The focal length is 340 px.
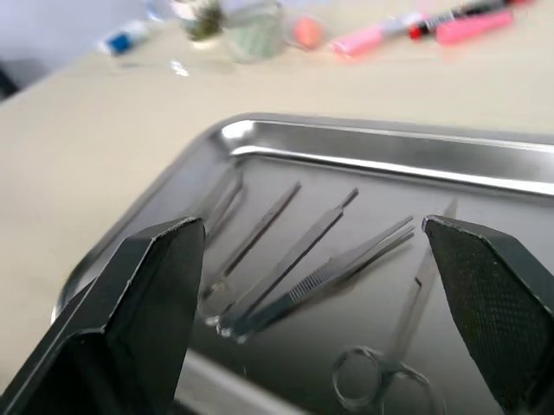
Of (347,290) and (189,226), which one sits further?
(347,290)

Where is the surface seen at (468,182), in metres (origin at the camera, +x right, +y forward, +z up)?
(0.114, 0.203, 0.012)

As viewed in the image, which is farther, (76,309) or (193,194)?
(193,194)

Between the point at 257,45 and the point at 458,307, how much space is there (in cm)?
41.2

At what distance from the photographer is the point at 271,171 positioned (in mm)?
274

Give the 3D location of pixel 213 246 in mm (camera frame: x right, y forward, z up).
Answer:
(-45, 233, -30)

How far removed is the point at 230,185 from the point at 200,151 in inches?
1.40

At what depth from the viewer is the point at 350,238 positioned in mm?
204

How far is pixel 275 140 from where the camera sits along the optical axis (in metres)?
0.27

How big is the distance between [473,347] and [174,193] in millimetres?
216

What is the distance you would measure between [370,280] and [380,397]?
0.06 metres

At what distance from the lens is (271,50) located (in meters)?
0.43

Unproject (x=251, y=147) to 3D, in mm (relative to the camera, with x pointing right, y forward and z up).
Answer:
(-23, 288, 47)

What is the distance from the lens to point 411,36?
1.174 ft

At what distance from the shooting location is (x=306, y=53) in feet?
1.38

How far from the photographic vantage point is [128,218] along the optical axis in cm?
22.9

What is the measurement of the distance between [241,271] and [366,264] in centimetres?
7.5

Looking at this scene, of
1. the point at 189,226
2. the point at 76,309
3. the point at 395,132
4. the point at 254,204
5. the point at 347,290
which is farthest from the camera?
the point at 254,204

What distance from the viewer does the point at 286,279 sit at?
195 millimetres

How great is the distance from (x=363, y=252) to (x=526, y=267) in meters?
0.13

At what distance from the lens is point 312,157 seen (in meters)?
0.26

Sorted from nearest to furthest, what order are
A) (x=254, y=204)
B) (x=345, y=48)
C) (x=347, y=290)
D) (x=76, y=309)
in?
1. (x=76, y=309)
2. (x=347, y=290)
3. (x=254, y=204)
4. (x=345, y=48)

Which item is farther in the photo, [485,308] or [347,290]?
[347,290]
